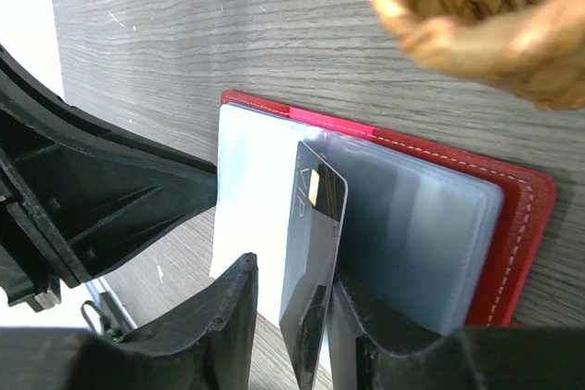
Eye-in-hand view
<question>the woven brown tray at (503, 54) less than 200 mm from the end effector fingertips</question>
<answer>Yes.</answer>
